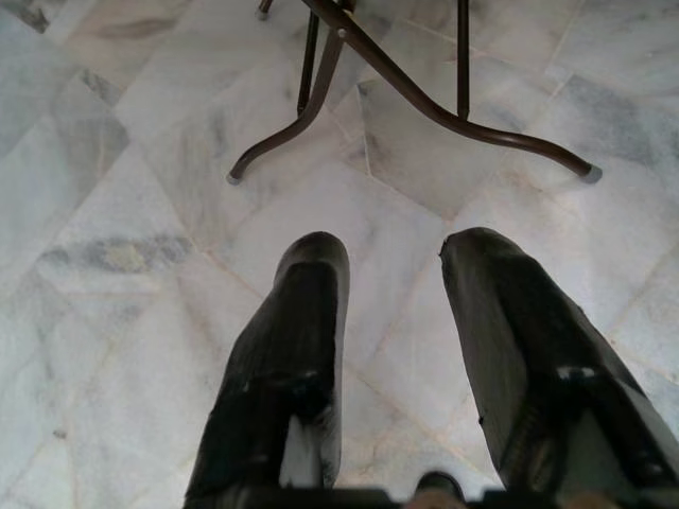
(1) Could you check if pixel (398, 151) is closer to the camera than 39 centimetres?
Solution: No
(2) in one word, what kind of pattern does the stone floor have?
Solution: marbled
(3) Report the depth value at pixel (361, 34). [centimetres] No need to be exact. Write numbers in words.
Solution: Forty-nine centimetres
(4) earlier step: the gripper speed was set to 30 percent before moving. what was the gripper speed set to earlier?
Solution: the gripper speed was set to 30 percent.
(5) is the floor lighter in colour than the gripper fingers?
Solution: yes, it's lighter
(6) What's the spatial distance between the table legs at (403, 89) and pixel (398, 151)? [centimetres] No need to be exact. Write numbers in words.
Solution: Twenty-five centimetres
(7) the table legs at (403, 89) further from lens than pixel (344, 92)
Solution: No
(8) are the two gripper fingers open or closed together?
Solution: the gripper fingers are open, with a gap between them.
